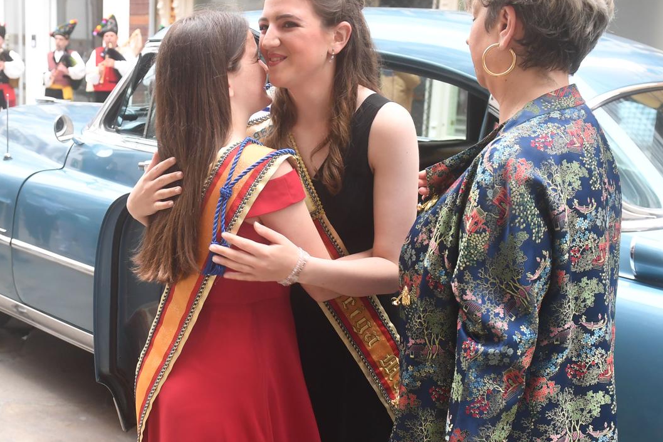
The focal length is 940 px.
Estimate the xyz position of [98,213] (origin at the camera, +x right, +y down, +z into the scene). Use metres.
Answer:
(-0.99, -0.03, 3.95)

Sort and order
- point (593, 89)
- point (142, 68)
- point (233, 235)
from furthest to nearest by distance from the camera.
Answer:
1. point (142, 68)
2. point (593, 89)
3. point (233, 235)

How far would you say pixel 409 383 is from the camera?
68.9 inches

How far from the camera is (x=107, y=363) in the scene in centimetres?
245

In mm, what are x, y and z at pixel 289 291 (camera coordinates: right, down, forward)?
(-101, 170, 2269)

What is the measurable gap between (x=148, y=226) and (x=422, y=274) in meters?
0.70

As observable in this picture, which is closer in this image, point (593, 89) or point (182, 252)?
point (182, 252)

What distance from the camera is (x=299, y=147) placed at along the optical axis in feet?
7.42

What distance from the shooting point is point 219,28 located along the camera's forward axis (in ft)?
6.51

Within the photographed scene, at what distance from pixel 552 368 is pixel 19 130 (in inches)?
162

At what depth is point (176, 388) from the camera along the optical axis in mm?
2040

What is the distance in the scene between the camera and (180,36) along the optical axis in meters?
1.97

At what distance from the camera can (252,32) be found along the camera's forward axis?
2.09 m

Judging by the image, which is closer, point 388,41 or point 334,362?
point 334,362

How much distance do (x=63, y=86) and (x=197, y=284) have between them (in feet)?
34.7

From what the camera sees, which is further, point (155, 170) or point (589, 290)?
point (155, 170)

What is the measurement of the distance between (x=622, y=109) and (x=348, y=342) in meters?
1.27

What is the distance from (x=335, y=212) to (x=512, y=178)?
74 centimetres

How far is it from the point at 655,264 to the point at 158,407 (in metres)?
1.29

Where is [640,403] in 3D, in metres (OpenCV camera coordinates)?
(0.74, 0.44, 2.35)

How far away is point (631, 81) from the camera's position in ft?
10.0

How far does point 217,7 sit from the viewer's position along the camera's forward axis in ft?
6.92

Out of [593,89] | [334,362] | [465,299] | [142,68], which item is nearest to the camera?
[465,299]
